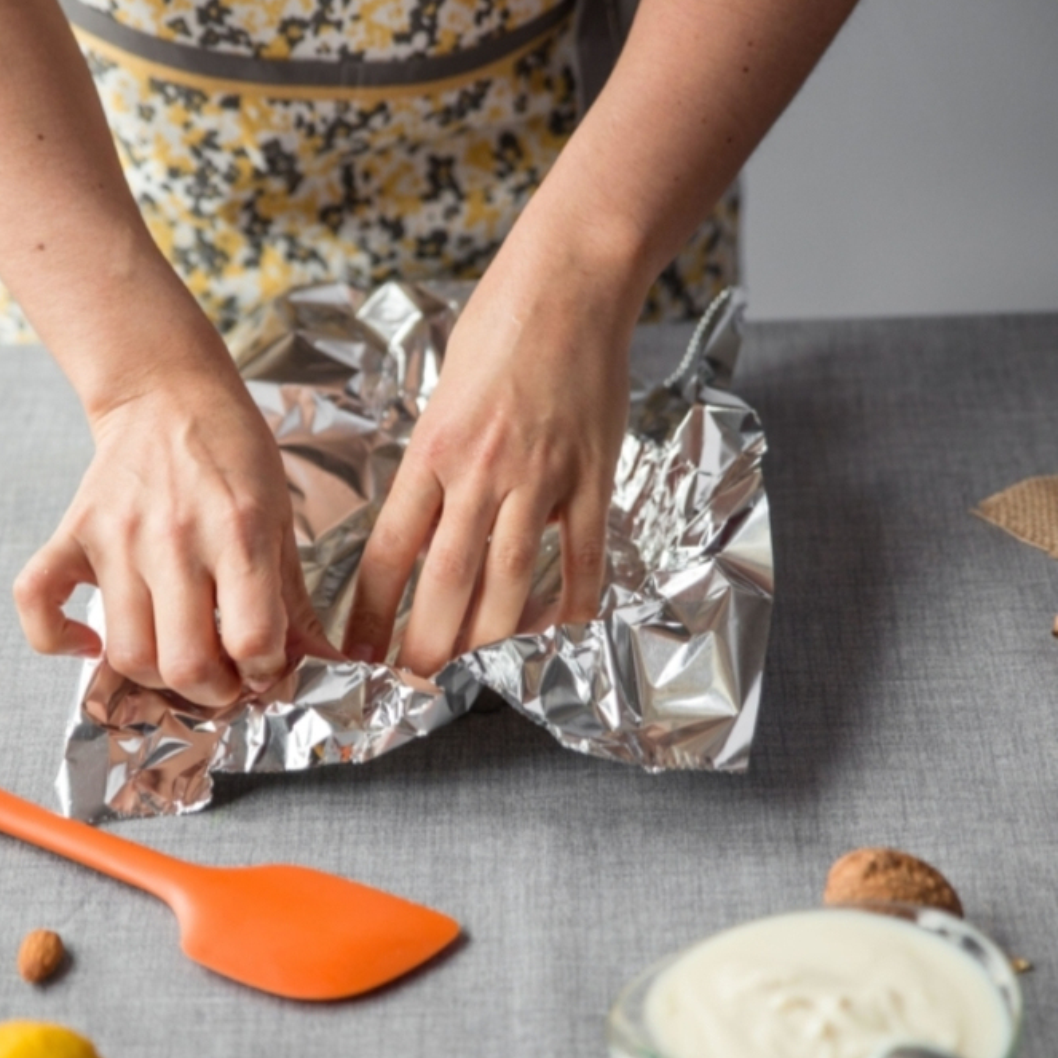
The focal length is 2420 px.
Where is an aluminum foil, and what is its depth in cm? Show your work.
Position in the image: (546, 671)
Endpoints: (86, 666), (766, 508)
Size in the image = sqrt((766 - 86)**2 + (666 - 508)**2) = 698 px
Physical size ~ 29.1 cm
Distance from the camera = focal length * physical size / size in the image = 2420 * 29.1 / 698 = 100.9 cm
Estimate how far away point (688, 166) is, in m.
1.063
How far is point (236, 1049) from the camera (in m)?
0.872
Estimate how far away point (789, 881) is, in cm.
92.2
